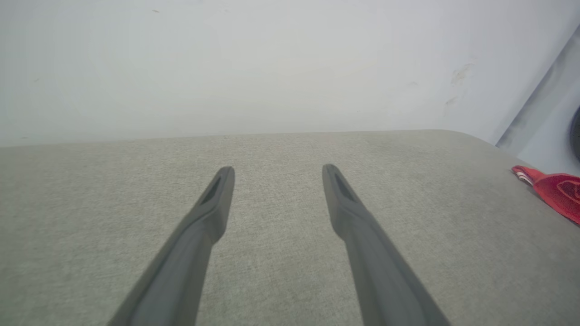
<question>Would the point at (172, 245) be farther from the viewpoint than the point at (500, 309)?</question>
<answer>no</answer>
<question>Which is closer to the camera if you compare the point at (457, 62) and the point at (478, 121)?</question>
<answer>The point at (457, 62) is nearer the lens.</answer>
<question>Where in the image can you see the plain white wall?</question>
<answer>(272, 68)</answer>
